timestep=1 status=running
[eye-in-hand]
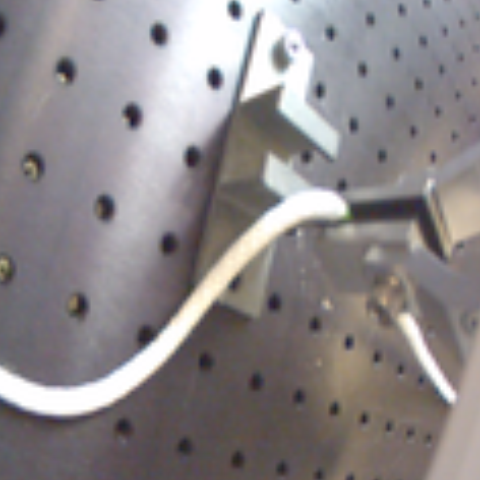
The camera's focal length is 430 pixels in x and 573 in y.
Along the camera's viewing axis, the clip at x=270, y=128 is 15.1 cm out.
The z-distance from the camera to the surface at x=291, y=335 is 17.9 cm.
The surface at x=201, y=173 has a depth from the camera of 15.3 cm.
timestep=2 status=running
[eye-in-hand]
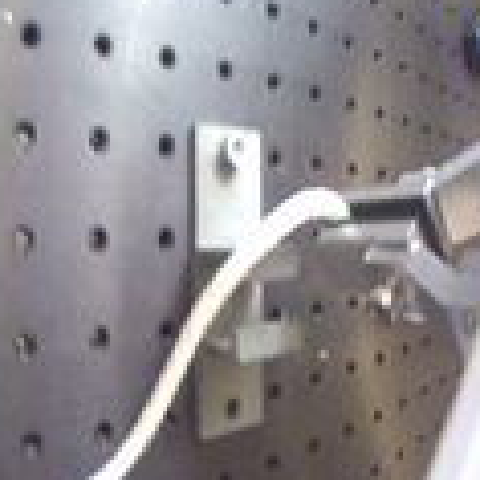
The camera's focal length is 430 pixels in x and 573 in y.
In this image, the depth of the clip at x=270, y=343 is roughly 14.0 cm.
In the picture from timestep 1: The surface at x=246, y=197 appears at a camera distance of 14.8 cm.
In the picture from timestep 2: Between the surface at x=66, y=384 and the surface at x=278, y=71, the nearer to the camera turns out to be the surface at x=66, y=384.
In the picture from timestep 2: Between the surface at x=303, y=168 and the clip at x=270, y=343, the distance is 7.2 cm.
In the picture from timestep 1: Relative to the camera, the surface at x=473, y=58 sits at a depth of 29.0 cm.
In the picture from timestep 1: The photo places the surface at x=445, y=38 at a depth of 26.1 cm.
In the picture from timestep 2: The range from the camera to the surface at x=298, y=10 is 18.7 cm.
